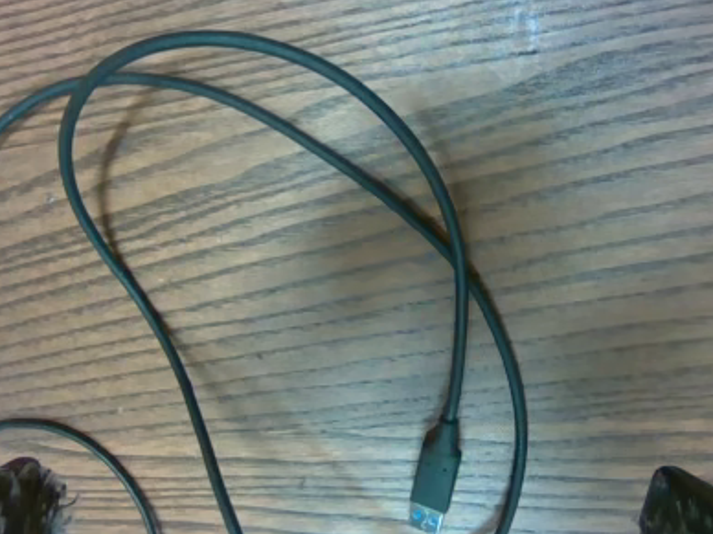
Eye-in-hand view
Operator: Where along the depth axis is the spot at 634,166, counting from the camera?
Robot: roughly 0.183 meters
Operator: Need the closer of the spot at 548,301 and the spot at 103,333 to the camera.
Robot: the spot at 548,301
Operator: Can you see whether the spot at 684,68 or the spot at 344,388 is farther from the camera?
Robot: the spot at 344,388
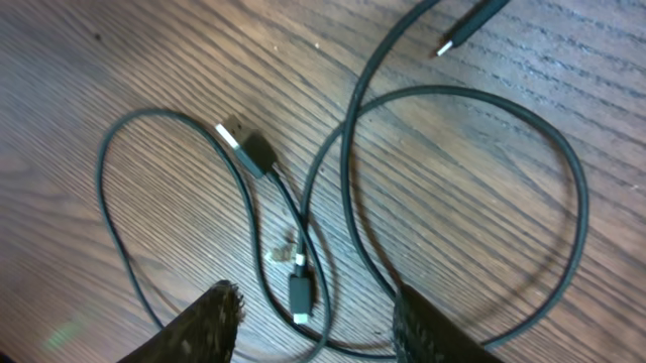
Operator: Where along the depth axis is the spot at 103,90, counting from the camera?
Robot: roughly 0.182 meters
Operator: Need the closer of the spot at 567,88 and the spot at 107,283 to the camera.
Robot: the spot at 567,88
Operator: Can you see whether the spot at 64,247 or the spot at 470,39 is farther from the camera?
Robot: the spot at 64,247
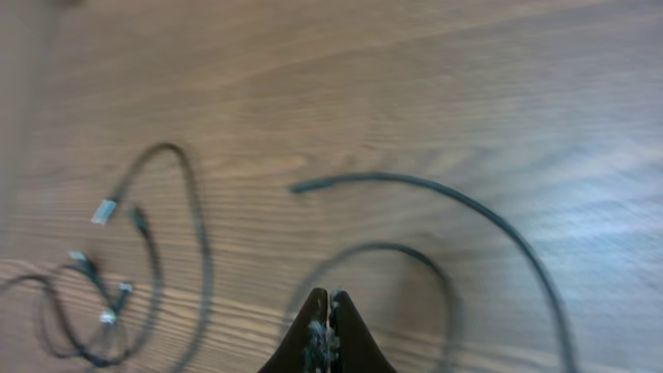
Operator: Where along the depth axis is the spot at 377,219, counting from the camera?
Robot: roughly 0.241 meters
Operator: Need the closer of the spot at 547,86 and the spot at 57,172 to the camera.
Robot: the spot at 547,86
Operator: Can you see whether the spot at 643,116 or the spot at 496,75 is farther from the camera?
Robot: the spot at 496,75
